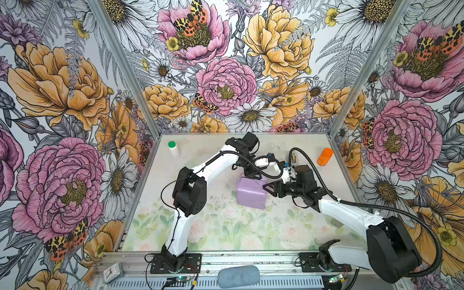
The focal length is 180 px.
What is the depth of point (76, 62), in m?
0.646
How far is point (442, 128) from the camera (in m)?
0.610
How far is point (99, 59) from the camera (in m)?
0.767
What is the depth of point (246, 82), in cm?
101.4
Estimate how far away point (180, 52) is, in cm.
89.3
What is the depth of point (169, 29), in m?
0.823
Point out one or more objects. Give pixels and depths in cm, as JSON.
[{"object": "small white clock", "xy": [114, 271], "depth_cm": 71.6}, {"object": "white bottle green cap", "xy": [173, 148], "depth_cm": 105.5}, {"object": "orange bottle", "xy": [325, 155], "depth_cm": 105.5}, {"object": "grey foam pad", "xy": [245, 275], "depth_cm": 69.7}]
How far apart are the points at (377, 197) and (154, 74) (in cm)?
128.3
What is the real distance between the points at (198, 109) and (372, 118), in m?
0.951
